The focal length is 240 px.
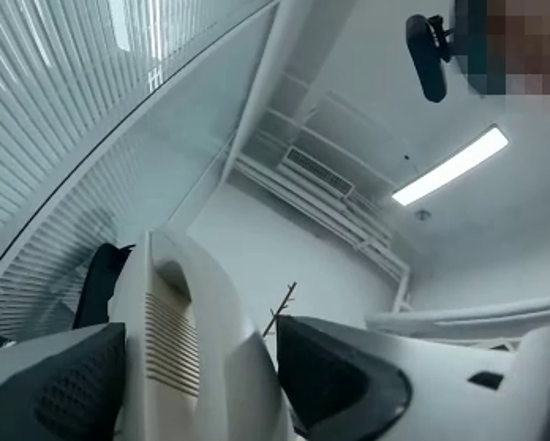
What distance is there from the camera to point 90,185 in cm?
50.4

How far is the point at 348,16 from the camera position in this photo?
1.664m

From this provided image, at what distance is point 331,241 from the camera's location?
3515 mm

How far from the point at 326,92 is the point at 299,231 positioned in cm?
176.0

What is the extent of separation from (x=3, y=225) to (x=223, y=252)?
2.466 metres

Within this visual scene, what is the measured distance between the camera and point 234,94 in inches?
50.95

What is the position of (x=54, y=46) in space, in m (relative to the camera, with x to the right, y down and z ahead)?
(-0.314, -0.270, 0.201)

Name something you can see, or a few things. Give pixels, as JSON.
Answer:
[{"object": "cream handset", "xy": [193, 424]}]

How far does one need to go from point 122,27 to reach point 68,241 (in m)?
0.605

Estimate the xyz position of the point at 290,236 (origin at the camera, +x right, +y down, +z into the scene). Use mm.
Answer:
(199, 207, 3234)

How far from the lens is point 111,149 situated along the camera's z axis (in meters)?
0.505

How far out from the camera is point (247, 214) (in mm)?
3054

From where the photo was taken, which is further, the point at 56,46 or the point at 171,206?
the point at 171,206

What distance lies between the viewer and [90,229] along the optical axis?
62.3 cm

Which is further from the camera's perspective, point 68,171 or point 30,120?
point 68,171

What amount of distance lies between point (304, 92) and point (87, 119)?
8.230ft

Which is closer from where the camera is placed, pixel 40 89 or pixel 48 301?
pixel 40 89

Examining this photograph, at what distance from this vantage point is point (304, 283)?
309.8cm
